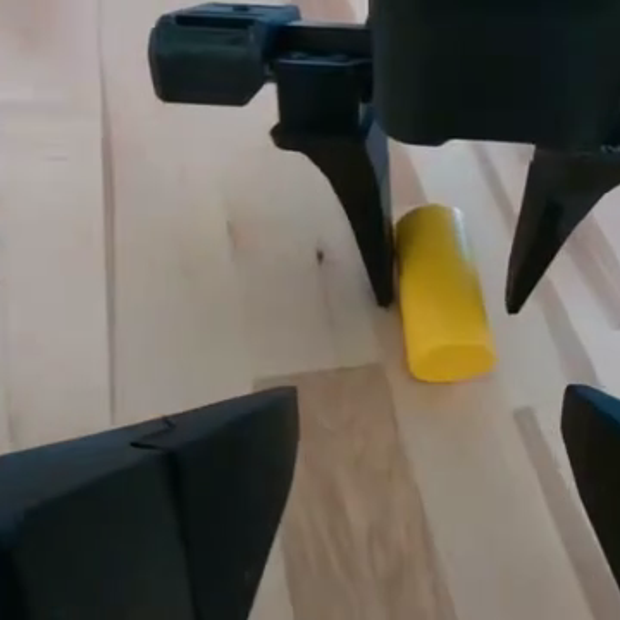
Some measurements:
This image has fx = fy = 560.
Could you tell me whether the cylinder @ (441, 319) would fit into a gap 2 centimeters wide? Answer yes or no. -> no
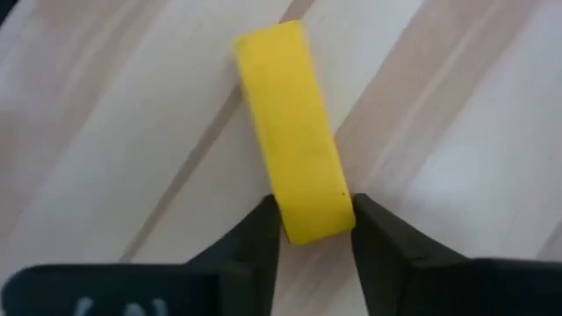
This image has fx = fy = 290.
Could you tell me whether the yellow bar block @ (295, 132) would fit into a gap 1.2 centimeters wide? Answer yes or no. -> no
